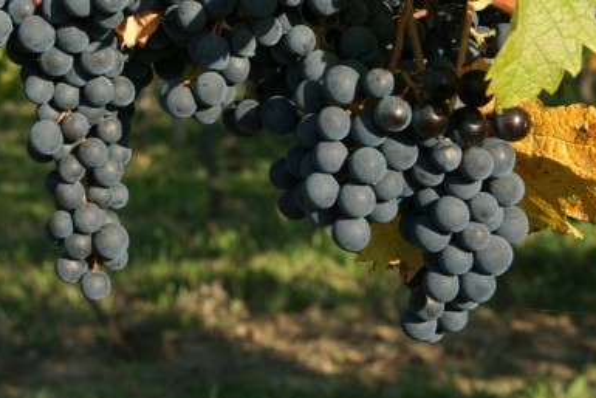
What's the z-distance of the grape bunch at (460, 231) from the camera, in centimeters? About 63 centimeters.
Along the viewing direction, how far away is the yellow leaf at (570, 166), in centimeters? I'd estimate 64 centimeters.
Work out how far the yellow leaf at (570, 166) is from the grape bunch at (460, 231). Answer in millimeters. It comes to 51 millimeters.
